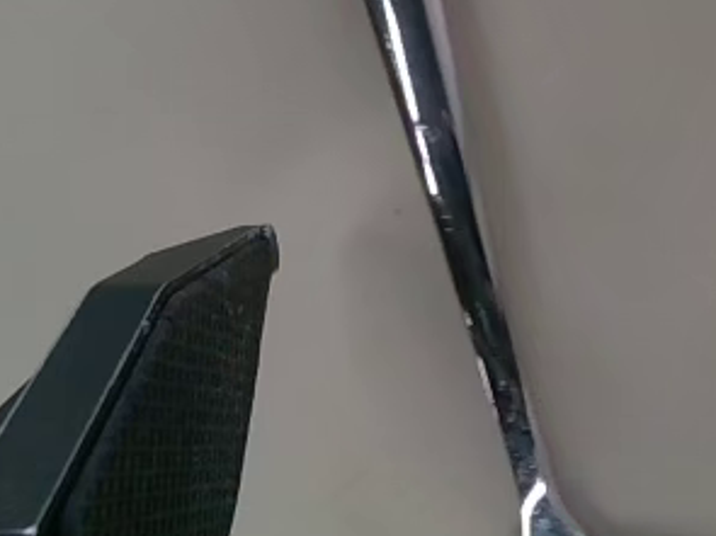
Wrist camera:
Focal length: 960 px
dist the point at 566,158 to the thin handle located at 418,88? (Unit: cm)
roughly 1.9 cm
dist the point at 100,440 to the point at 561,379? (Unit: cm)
roughly 6.2 cm
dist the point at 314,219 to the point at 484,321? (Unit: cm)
roughly 2.3 cm
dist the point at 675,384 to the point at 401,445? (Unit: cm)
roughly 3.3 cm
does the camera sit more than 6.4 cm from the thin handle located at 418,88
yes
